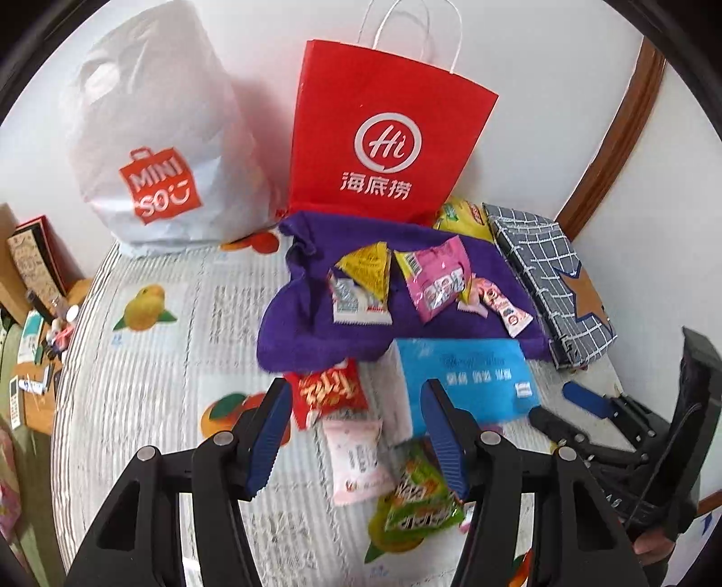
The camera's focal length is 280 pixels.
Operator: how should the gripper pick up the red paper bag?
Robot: lift it gently by its handles
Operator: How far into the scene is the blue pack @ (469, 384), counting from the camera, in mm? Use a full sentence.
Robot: The blue pack @ (469, 384) has a depth from the camera of 222mm.
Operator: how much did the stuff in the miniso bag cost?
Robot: i can't tell what it cost from a photo.
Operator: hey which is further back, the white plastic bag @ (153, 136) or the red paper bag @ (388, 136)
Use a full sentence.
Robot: Comparing the white plastic bag @ (153, 136) with the red paper bag @ (388, 136), the object at greater depth is the red paper bag.
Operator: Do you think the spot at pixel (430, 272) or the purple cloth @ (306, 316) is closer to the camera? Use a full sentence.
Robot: Of the spot at pixel (430, 272) and the purple cloth @ (306, 316), the shallower in depth is the purple cloth @ (306, 316).
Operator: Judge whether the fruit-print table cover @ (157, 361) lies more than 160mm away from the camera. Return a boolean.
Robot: true
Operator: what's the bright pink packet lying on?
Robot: it's lying on the purple cloth.
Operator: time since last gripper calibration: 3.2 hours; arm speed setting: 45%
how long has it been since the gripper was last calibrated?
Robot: it's been 3.2 hours since the last calibration.
